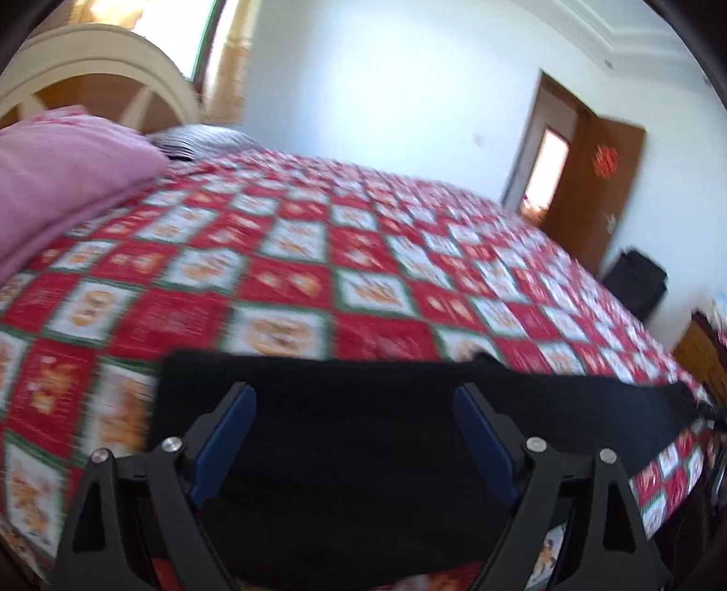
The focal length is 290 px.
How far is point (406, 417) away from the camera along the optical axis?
17.5 centimetres

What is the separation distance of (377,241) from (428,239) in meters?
0.151

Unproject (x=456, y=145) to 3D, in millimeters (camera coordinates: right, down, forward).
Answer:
(820, -1319, 2153)

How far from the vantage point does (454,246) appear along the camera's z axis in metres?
0.586

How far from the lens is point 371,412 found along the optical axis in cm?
16.8

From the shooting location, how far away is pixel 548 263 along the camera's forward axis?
729 millimetres

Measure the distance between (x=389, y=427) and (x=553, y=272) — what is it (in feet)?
2.412

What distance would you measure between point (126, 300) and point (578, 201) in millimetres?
3359

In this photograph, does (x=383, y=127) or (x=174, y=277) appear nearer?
(x=174, y=277)

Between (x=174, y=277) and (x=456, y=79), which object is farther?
(x=456, y=79)

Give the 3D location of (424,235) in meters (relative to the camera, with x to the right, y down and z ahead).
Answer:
(0.130, -0.127, 0.584)

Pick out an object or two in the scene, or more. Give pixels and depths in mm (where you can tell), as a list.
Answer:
- pink pillow (51, 179)
- cream headboard (92, 73)
- pants (361, 457): 142 mm

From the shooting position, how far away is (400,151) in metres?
2.168

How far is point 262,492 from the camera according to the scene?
11.1cm

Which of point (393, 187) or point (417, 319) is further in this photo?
point (393, 187)

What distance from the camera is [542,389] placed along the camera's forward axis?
9.06 inches

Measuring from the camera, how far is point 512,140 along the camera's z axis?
2114 mm
